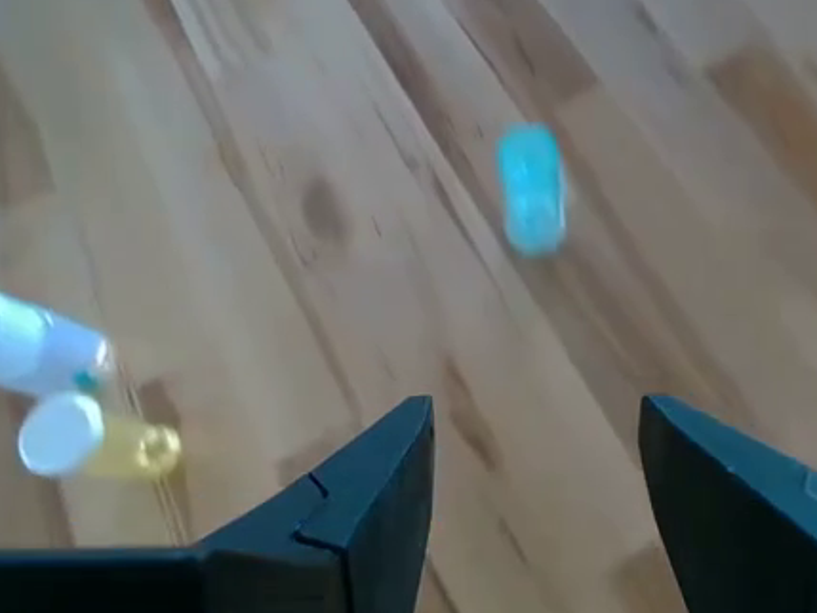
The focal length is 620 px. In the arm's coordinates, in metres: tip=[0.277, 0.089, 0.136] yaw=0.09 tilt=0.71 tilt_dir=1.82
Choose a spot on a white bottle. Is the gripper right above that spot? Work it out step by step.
White bottle: at (12, 337)
Going straight down, the gripper lands at: (562, 482)
Gap right in the image ~ -0.204 m
Gap up in the image ~ 0.049 m
Image right, in the arm's axes = (cos(yaw), sin(yaw)) = (cos(0.09), sin(0.09)) = (0.996, 0.090)
Image up, in the arm's axes = (-sin(yaw), cos(yaw)) = (-0.090, 0.996)
Move = gap right * image right + gap up * image up = -0.204 * (0.996, 0.090) + 0.049 * (-0.090, 0.996) = (-0.208, 0.030) m
Target = tip + move = (0.277, 0.089) + (-0.208, 0.030) = (0.069, 0.119) m
Length of the move = sqrt((-0.208)**2 + 0.030**2) = 0.210 m
Lined up (within 0.02 m)? 0.210 >= 0.02, so no
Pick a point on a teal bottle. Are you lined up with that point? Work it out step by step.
Teal bottle: at (530, 185)
Going straight down, the gripper lands at: (562, 482)
Gap right in the image ~ -0.008 m
Gap up in the image ~ 0.103 m
Image right, in the arm's axes = (cos(yaw), sin(yaw)) = (cos(0.09), sin(0.09)) = (0.996, 0.090)
Image up, in the arm's axes = (-sin(yaw), cos(yaw)) = (-0.090, 0.996)
Move = gap right * image right + gap up * image up = -0.008 * (0.996, 0.090) + 0.103 * (-0.090, 0.996) = (-0.017, 0.102) m
Target = tip + move = (0.277, 0.089) + (-0.017, 0.102) = (0.260, 0.191) m
Length of the move = sqrt((-0.017)**2 + 0.102**2) = 0.103 m
Lined up (within 0.02 m)? 0.103 >= 0.02, so no
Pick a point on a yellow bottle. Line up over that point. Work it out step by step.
Yellow bottle: at (98, 442)
Going straight down, the gripper lands at: (562, 482)
Gap right in the image ~ -0.156 m
Gap up in the image ~ 0.009 m
Image right, in the arm's axes = (cos(yaw), sin(yaw)) = (cos(0.09), sin(0.09)) = (0.996, 0.090)
Image up, in the arm's axes = (-sin(yaw), cos(yaw)) = (-0.090, 0.996)
Move = gap right * image right + gap up * image up = -0.156 * (0.996, 0.090) + 0.009 * (-0.090, 0.996) = (-0.156, -0.005) m
Target = tip + move = (0.277, 0.089) + (-0.156, -0.005) = (0.121, 0.084) m
Length of the move = sqrt((-0.156)**2 + (-0.005)**2) = 0.156 m
Lined up before moving (within 0.02 m)? 0.156 >= 0.02, so no
